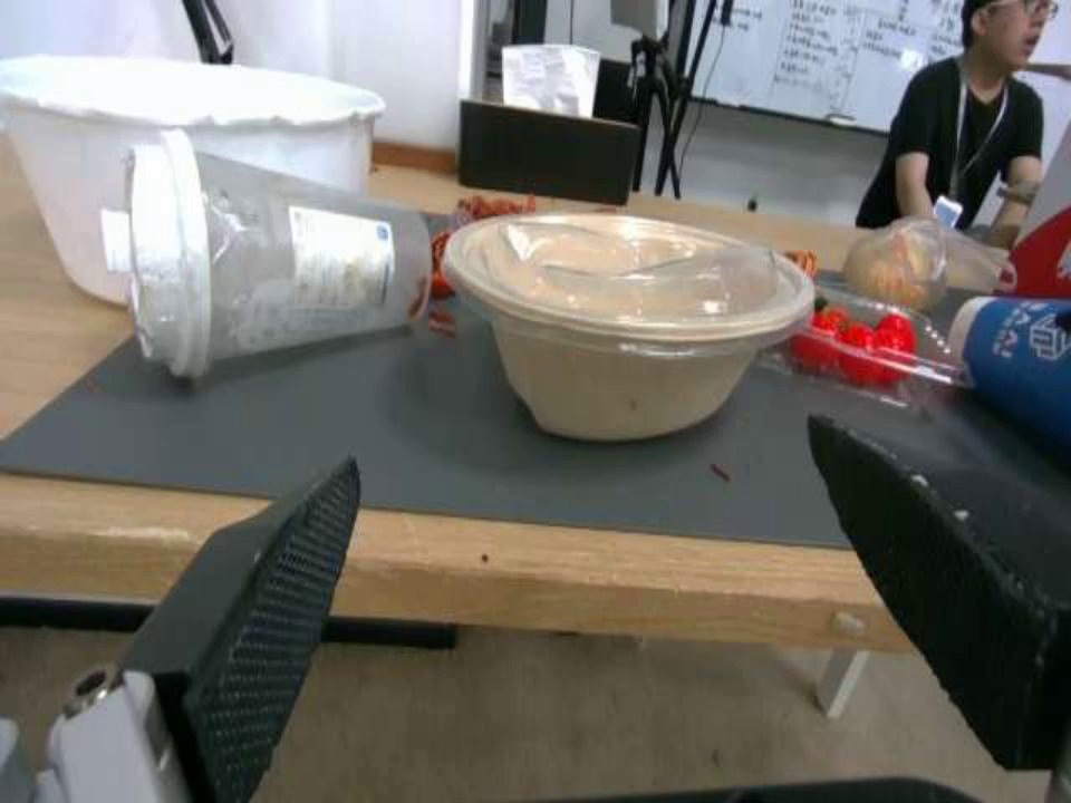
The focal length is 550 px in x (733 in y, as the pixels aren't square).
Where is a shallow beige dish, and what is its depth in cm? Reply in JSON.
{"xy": [630, 321], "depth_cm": 22.1}
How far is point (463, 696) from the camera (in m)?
1.09
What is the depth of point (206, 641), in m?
0.07
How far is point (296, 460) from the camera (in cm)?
25.0
